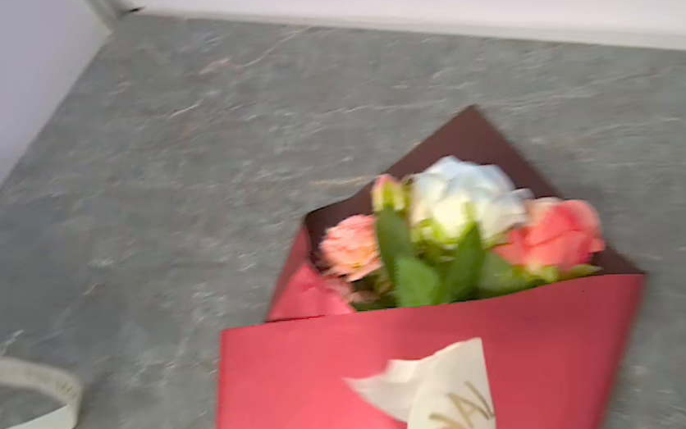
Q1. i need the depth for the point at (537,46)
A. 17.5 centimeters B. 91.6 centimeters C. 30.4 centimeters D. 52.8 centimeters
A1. D.

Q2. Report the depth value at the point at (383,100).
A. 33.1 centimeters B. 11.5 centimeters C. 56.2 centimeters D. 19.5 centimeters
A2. C.

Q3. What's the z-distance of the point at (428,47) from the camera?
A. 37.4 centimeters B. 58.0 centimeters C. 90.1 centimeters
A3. B.

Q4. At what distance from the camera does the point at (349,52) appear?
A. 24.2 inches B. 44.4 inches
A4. A.

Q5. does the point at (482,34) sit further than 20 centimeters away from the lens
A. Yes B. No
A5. A.

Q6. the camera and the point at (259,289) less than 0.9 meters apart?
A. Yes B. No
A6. A.

